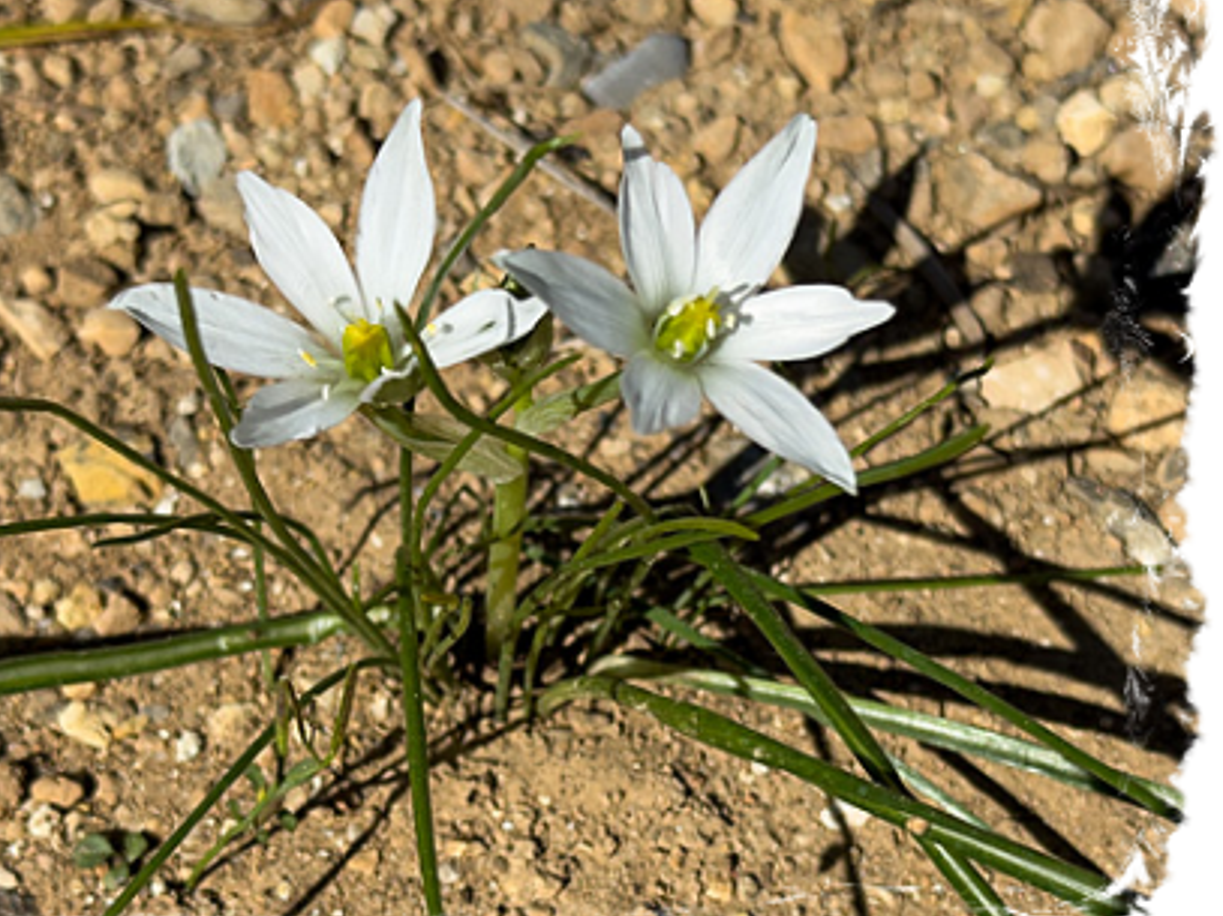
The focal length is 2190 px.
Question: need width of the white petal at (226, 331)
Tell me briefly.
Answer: 0.6 cm

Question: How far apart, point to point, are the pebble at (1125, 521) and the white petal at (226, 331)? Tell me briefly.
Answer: About 10.2 cm.

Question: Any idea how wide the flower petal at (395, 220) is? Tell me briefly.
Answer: I'd say 0.6 cm.

